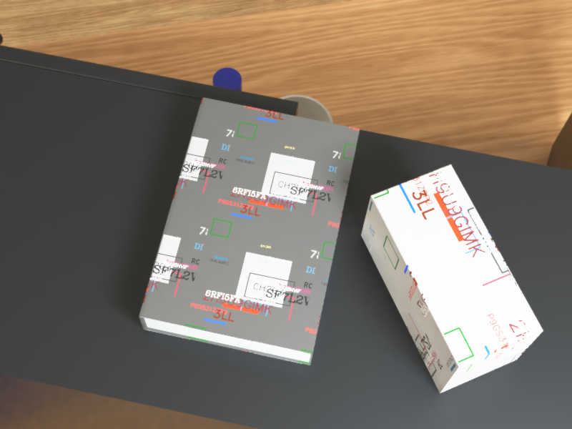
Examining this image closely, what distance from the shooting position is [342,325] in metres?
0.719

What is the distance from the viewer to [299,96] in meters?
1.168

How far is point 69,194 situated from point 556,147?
66.6 cm

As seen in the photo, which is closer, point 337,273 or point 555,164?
point 337,273

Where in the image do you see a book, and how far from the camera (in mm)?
(252, 232), 713 mm

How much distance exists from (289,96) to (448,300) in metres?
0.563

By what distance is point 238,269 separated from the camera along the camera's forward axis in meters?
0.701

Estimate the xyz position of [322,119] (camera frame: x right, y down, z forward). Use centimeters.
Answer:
(4.4, -11.4, 117.8)

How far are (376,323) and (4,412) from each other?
0.352 meters

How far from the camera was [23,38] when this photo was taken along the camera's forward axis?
2047 mm

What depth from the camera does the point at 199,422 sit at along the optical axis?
0.710 meters

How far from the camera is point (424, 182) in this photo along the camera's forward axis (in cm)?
68.5

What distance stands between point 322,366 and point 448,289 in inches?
4.51

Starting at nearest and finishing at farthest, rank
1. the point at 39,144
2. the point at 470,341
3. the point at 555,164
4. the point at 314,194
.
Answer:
the point at 470,341 < the point at 314,194 < the point at 39,144 < the point at 555,164

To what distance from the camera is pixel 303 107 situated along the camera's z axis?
3.881 feet

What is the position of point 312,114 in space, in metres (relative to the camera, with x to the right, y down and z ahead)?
(0.032, -0.122, 1.186)

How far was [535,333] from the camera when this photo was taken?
2.111 feet

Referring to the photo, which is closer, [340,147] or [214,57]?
[340,147]
